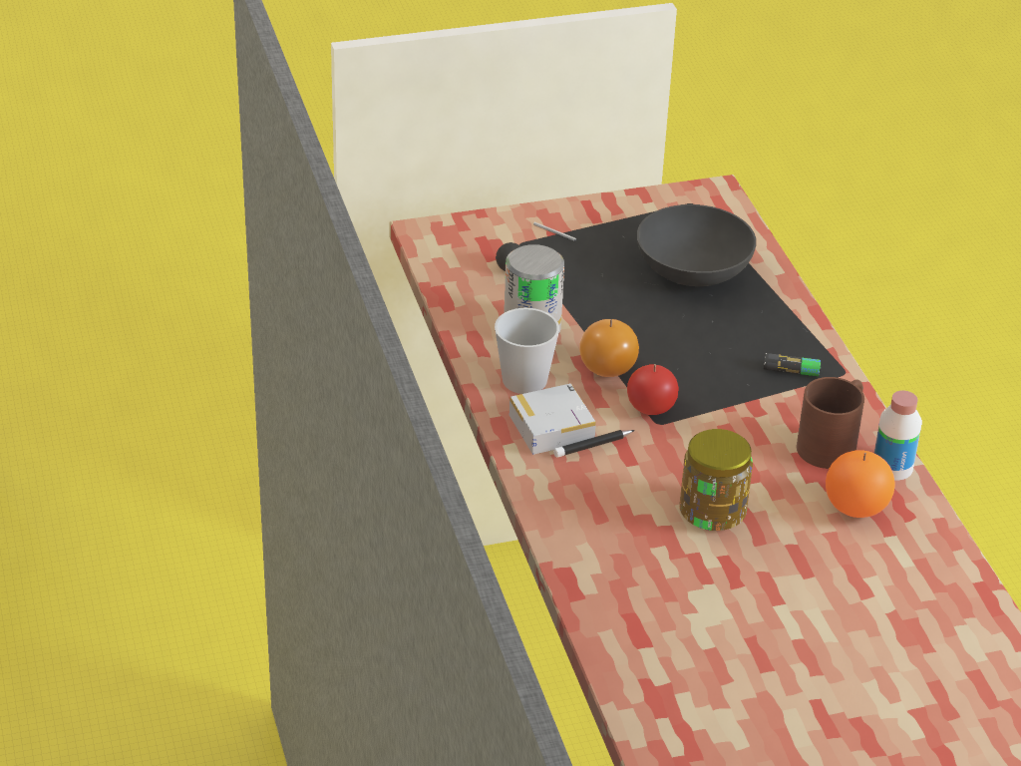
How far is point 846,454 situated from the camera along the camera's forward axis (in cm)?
257.7

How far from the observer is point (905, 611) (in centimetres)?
247.1

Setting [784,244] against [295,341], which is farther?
[784,244]

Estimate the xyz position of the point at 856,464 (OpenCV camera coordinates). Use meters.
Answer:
(0.400, 0.094, 2.555)

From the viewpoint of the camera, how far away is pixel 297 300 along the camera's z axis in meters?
2.64

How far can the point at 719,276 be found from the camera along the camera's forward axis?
289.0 centimetres

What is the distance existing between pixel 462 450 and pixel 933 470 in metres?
0.93

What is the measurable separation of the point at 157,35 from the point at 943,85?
185.4cm

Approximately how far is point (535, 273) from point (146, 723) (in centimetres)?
120.3

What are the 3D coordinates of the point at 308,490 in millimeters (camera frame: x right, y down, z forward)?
(-254, 135, 2791)

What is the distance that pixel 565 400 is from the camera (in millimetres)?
2697

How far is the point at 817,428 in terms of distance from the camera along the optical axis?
262.8 cm

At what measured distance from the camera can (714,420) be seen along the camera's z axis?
2724mm

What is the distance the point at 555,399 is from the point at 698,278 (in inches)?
12.23

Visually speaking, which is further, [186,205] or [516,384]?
[186,205]

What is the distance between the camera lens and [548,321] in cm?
274.6

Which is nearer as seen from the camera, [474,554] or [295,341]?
[474,554]
